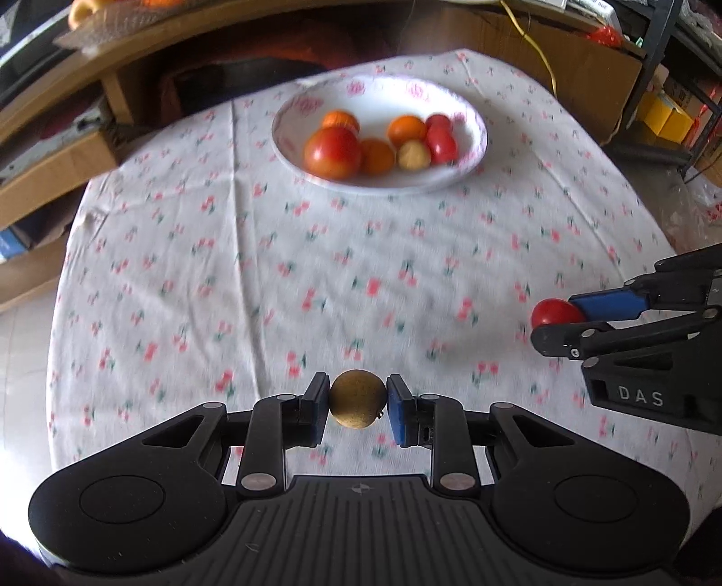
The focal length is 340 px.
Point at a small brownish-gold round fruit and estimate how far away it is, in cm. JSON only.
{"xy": [358, 398], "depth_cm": 14.1}
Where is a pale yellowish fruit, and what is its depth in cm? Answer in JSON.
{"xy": [413, 154], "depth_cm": 24.2}
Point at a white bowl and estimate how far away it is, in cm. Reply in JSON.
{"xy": [474, 117], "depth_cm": 26.1}
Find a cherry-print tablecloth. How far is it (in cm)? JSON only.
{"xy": [270, 252], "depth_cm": 23.4}
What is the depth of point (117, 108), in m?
0.270
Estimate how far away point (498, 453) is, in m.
0.081
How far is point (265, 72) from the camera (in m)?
0.366
